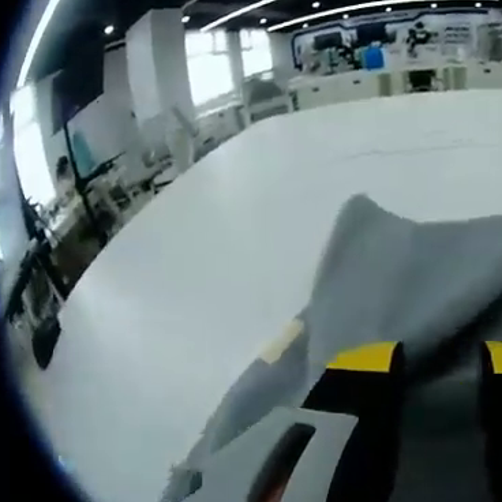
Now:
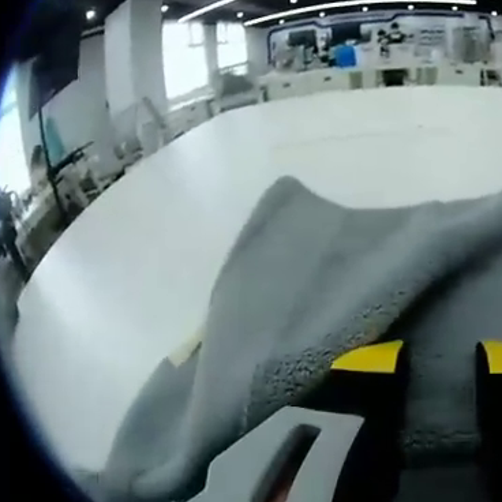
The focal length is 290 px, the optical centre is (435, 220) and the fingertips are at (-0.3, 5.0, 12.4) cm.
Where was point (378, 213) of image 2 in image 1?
[442, 227]
